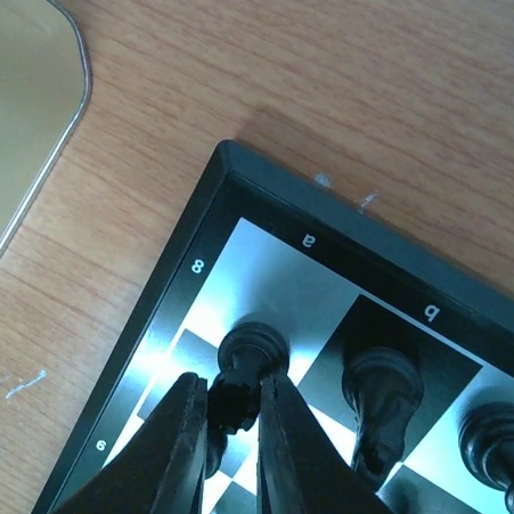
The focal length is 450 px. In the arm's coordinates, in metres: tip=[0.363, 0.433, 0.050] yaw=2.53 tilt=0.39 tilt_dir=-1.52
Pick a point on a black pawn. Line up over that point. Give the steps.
Black pawn: at (510, 448)
Going straight down, the gripper lands at: (238, 390)
Error right in the image ≈ 0.055 m
Error up in the image ≈ -0.011 m
Image right, in the arm's axes = (cos(yaw), sin(yaw)) = (cos(2.53), sin(2.53)) = (-0.819, 0.574)
Image up, in the arm's axes = (-sin(yaw), cos(yaw)) = (-0.574, -0.819)
Move = error right × image right + error up × image up = 0.055 × (-0.819, 0.574) + (-0.011) × (-0.574, -0.819) = (-0.039, 0.041) m
Target = tip + move = (0.363, 0.433) + (-0.039, 0.041) = (0.324, 0.474) m
Distance to move = √((-0.039)² + 0.041²) = 0.057 m
Lined up before moving (within 0.02 m)? 0.057 ≥ 0.02, so no
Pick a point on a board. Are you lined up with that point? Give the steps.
Board: at (267, 249)
Going straight down, the gripper lands at: (238, 390)
Error right in the image ≈ 0.003 m
Error up in the image ≈ 0.028 m
Image right, in the arm's axes = (cos(yaw), sin(yaw)) = (cos(2.53), sin(2.53)) = (-0.819, 0.574)
Image up, in the arm's axes = (-sin(yaw), cos(yaw)) = (-0.574, -0.819)
Move = error right × image right + error up × image up = 0.003 × (-0.819, 0.574) + 0.028 × (-0.574, -0.819) = (-0.019, -0.021) m
Target = tip + move = (0.363, 0.433) + (-0.019, -0.021) = (0.344, 0.412) m
Distance to move = √((-0.019)² + (-0.021)²) = 0.028 m
Lined up (within 0.02 m)? 0.028 ≥ 0.02, so no
